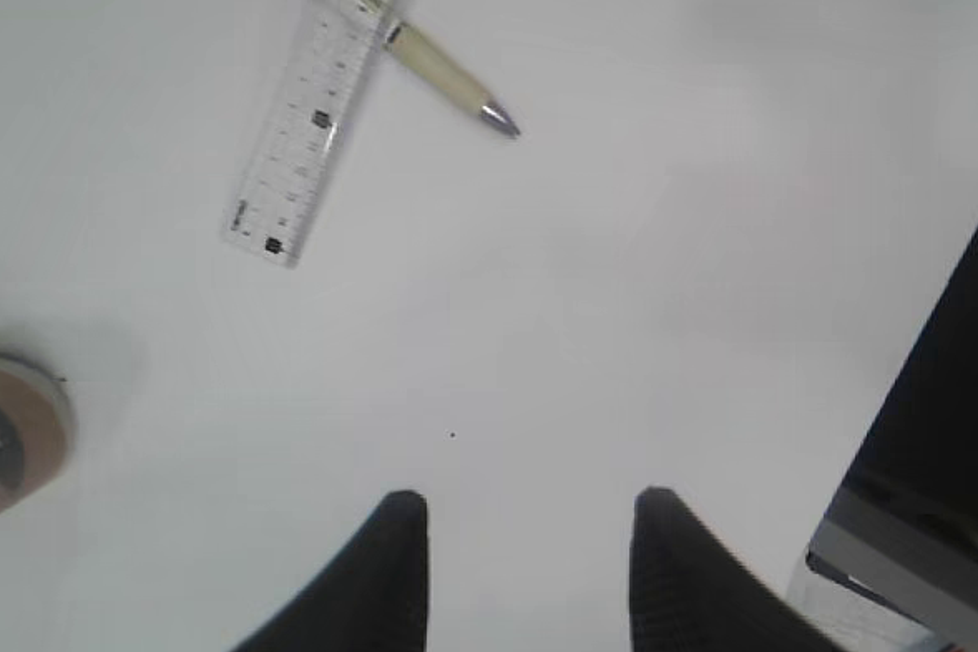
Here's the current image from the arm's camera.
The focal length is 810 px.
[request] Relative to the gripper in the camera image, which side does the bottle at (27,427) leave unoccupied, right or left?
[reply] right
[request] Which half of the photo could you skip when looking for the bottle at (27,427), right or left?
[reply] right
